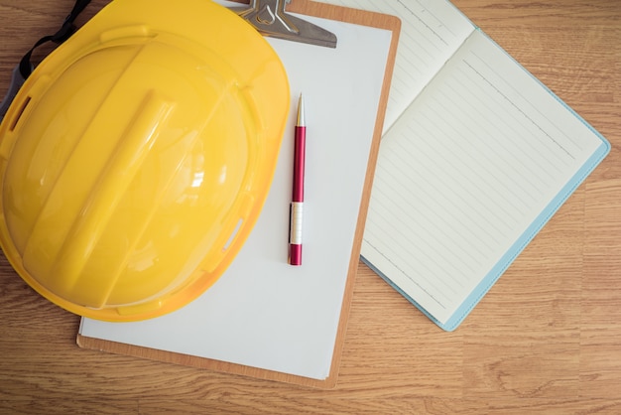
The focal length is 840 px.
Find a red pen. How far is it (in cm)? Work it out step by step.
Location: (297, 190)
Opposite edges: (295, 263), (301, 94)
Span in the image = sqrt((301 - 295)^2 + (263 - 94)^2) = 169 px
True span ≈ 13.8 cm
Depth = focal length * true span / span in the image = 840 * 13.8 / 169 = 68.6 cm
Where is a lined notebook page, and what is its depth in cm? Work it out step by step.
Location: (467, 176)
Opposite edges: (402, 289), (527, 72)
Span in the image = sqrt((527 - 402)^2 + (289 - 72)^2) = 250 px
True span ≈ 21.1 cm
Depth = focal length * true span / span in the image = 840 * 21.1 / 250 = 70.9 cm
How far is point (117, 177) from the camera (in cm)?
56.1
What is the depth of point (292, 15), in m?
0.694
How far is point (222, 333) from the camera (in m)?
0.700
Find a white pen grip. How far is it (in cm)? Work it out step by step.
Location: (296, 222)
Opposite edges: (295, 244), (297, 202)
Span in the image = sqrt((297 - 295)^2 + (244 - 202)^2) = 42 px
True span ≈ 3.5 cm
Depth = focal length * true span / span in the image = 840 * 3.5 / 42 = 70.0 cm
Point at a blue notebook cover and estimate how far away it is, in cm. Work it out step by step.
Location: (534, 223)
Opposite edges: (424, 313), (549, 89)
Span in the image = sqrt((549 - 424)^2 + (313 - 89)^2) = 257 px
True span ≈ 21.6 cm
Depth = focal length * true span / span in the image = 840 * 21.6 / 257 = 70.6 cm
